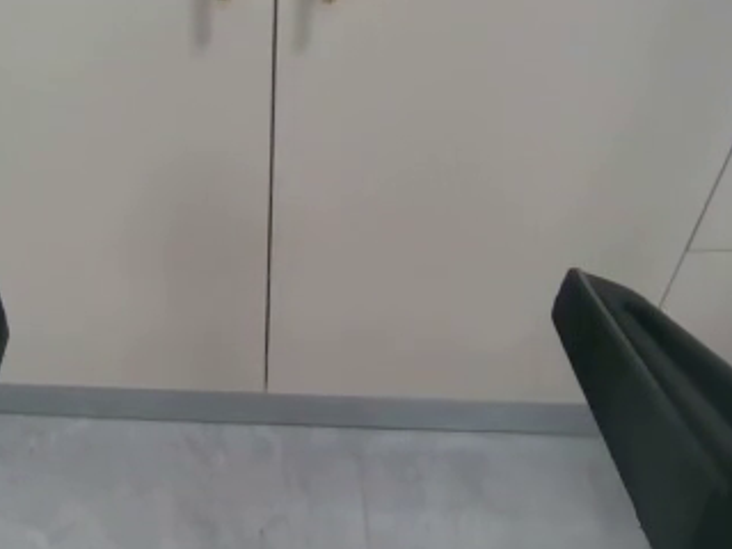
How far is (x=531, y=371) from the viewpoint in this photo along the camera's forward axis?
2.962 ft

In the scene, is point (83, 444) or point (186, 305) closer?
point (186, 305)

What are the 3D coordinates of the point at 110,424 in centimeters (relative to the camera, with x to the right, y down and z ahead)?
(-35.2, 20.6, 97.0)

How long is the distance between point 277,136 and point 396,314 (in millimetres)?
251

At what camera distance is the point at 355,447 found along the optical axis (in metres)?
0.992

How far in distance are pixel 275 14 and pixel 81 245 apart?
0.307 metres

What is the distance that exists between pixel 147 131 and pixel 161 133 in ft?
0.042

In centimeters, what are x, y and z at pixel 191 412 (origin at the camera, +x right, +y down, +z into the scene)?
(-24.0, 18.8, 97.8)

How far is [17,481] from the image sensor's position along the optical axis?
2.880 ft

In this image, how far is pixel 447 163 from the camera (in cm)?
72.7

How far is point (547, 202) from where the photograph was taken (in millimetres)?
761

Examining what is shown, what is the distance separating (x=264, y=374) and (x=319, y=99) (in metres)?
0.351

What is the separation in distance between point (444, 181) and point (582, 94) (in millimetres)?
136

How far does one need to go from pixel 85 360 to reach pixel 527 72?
22.09 inches

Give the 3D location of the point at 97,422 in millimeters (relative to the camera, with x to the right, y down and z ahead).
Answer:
(-372, 203, 969)

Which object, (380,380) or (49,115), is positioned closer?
(49,115)

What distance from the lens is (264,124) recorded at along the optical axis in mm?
683

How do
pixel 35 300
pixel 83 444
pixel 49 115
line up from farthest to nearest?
1. pixel 83 444
2. pixel 35 300
3. pixel 49 115

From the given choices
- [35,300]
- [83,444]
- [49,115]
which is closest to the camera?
[49,115]

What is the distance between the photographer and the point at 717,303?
85.9 centimetres

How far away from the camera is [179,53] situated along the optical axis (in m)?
0.634

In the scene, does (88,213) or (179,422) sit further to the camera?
(179,422)

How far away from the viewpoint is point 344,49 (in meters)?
0.650
